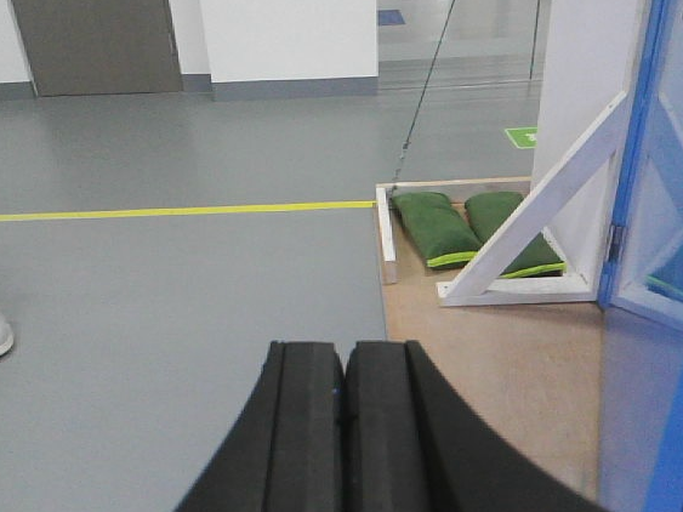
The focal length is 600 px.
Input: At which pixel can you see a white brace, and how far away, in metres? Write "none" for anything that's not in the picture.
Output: x=538, y=215, 1.47 m
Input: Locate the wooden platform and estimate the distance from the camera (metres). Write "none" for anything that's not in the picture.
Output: x=489, y=357, 1.44 m
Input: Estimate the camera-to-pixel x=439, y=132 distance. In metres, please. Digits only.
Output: 2.85
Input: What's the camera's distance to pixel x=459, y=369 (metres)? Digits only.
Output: 1.41
